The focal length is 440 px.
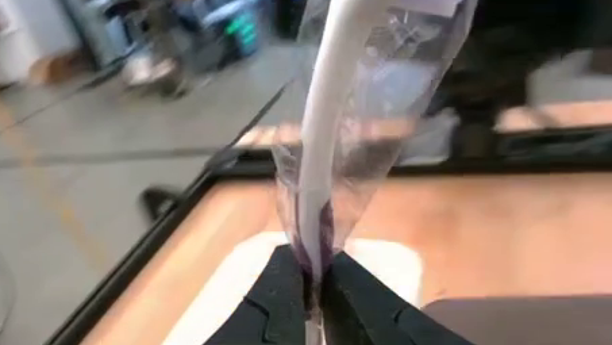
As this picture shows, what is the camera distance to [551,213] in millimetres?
438

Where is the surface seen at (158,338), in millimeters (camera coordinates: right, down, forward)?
(-140, 157, 398)

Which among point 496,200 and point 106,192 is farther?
point 106,192

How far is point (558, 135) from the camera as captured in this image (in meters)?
0.517

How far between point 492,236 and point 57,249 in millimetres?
2412

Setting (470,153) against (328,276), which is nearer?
(328,276)

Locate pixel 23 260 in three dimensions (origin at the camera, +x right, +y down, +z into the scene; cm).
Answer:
(-153.5, 47.7, 223.4)

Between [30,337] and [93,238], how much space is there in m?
0.668

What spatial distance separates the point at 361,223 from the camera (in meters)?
0.488

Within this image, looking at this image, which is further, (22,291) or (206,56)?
(206,56)

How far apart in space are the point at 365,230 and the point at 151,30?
4.549 metres

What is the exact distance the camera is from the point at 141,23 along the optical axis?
14.204 ft

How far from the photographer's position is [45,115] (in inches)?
190.75

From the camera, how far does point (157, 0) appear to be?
4207 millimetres

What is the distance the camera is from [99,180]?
293.6cm

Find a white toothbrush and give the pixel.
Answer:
(334, 69)

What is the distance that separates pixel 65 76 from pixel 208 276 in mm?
6838

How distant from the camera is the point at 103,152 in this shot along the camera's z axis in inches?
133.75
